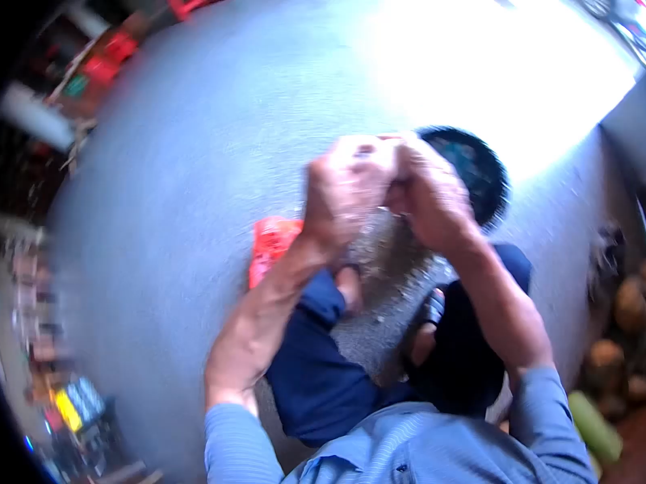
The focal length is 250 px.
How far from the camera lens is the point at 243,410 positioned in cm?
22.7

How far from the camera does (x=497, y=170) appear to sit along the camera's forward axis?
0.448m

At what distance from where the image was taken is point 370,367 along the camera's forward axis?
0.678 meters

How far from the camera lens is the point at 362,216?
8.48 inches

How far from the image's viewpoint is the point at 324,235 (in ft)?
0.719

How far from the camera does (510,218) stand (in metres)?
0.635

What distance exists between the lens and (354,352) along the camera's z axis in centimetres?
71.2

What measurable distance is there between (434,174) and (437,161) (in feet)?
0.106

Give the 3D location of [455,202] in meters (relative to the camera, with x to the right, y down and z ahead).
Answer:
(0.123, -0.037, 0.208)

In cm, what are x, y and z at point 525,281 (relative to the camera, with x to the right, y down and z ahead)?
(31.9, 6.3, 29.6)

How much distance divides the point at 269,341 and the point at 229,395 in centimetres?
8.4

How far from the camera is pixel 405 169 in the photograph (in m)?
0.217

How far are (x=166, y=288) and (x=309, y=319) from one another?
0.926 metres

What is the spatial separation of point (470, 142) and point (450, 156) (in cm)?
9.1

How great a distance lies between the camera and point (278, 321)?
0.257m

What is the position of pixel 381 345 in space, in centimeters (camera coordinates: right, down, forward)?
(16.9, 31.1, 69.1)
